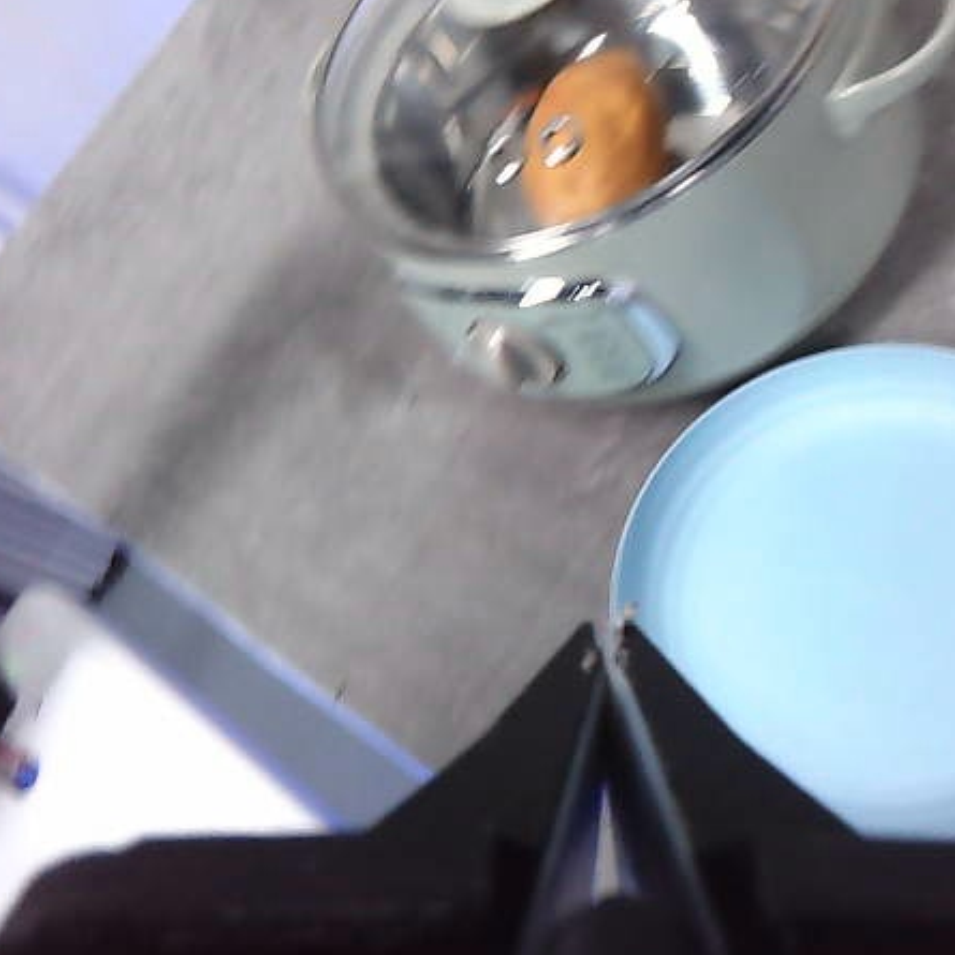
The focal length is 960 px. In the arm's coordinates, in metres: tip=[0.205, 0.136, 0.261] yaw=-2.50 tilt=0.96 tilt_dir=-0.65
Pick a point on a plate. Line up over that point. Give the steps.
Plate: pixel (898, 559)
Spot straight below the gripper: (864, 885)
Offset right in the picture ≈ 0.030 m
Offset up in the picture ≈ 0.115 m
Picture right, in the arm's axes = (cos(yaw), sin(yaw)) = (cos(-2.50), sin(-2.50)) = (-0.801, -0.598)
Picture up, in the arm's axes = (-sin(yaw), cos(yaw)) = (0.598, -0.801)
Move = offset right * picture right + offset up * picture up = 0.030 * (-0.801, -0.598) + 0.115 * (0.598, -0.801) = (0.045, -0.110) m
Goal = tip + move = (0.205, 0.136) + (0.045, -0.110) = (0.250, 0.026) m
Length of the move = sqrt(0.045^2 + (-0.110)^2) = 0.119 m
Lined up before moving (within 0.02 m)? 0.119 >= 0.02, so no
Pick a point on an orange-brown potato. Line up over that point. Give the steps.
Orange-brown potato: pixel (601, 93)
Spot straight below the gripper: (864, 885)
Offset right in the picture ≈ -0.055 m
Offset up in the picture ≈ 0.297 m
Picture right, in the arm's axes = (cos(yaw), sin(yaw)) = (cos(-2.50), sin(-2.50)) = (-0.801, -0.598)
Picture up, in the arm's axes = (-sin(yaw), cos(yaw)) = (0.598, -0.801)
Move = offset right * picture right + offset up * picture up = -0.055 * (-0.801, -0.598) + 0.297 * (0.598, -0.801) = (0.222, -0.205) m
Goal = tip + move = (0.205, 0.136) + (0.222, -0.205) = (0.427, -0.069) m
Length of the move = sqrt(0.222^2 + (-0.205)^2) = 0.302 m
Lined up before moving (within 0.02 m)? 0.302 >= 0.02, so no
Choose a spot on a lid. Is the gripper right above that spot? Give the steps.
Lid: pixel (516, 97)
Spot straight below the gripper: (864, 885)
Offset right in the picture ≈ -0.118 m
Offset up in the picture ≈ 0.365 m
Picture right, in the arm's axes = (cos(yaw), sin(yaw)) = (cos(-2.50), sin(-2.50)) = (-0.801, -0.598)
Picture up, in the arm's axes = (-sin(yaw), cos(yaw)) = (0.598, -0.801)
Move = offset right * picture right + offset up * picture up = -0.118 * (-0.801, -0.598) + 0.365 * (0.598, -0.801) = (0.313, -0.222) m
Goal = tip + move = (0.205, 0.136) + (0.313, -0.222) = (0.518, -0.086) m
Length of the move = sqrt(0.313^2 + (-0.222)^2) = 0.384 m
Lined up (within 0.02 m)? 0.384 >= 0.02, so no
